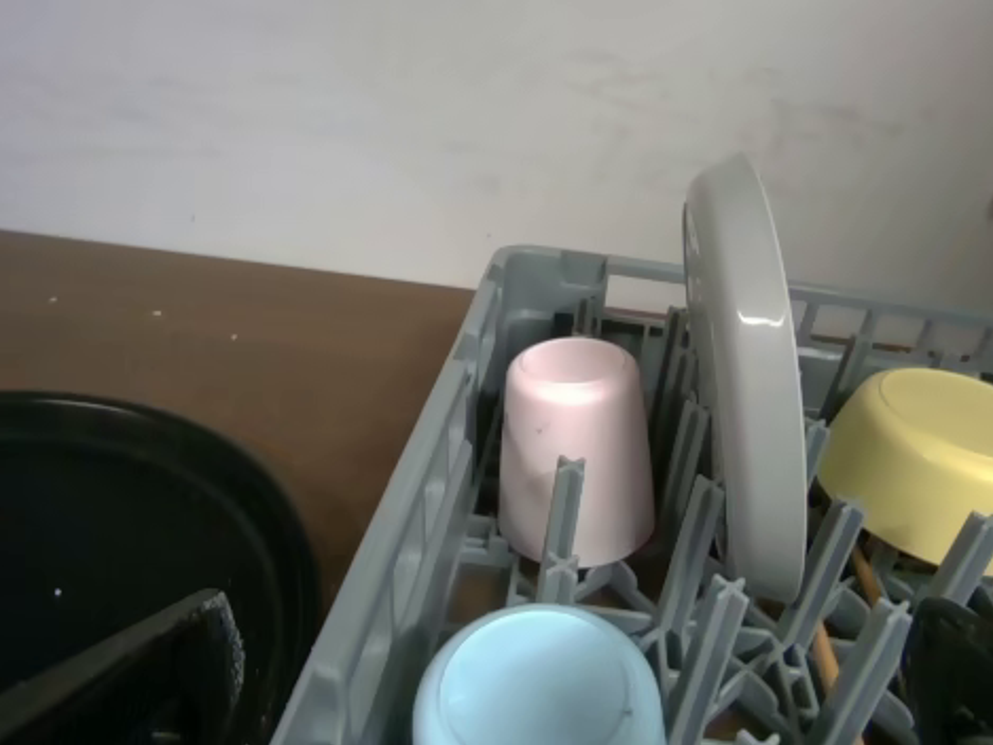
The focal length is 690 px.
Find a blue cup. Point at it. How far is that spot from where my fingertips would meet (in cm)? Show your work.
Where the fingertips would meet: pixel (560, 632), depth ≈ 9.5 cm
Blue cup: pixel (536, 688), depth ≈ 15.8 cm
Forward = object depth - fingertip depth = 15.8 - 9.5 = 6.3 cm
Right of the fingertips ≈ -0.6 cm
Down from the fingertips ≈ 3.7 cm
Straight-line distance = √(forward² + right² + down²) = √(6.3² + (-0.6)² + 3.7²) = 7.3 cm
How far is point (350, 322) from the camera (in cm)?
53.7
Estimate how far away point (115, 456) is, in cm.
36.0
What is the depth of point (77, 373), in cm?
43.3
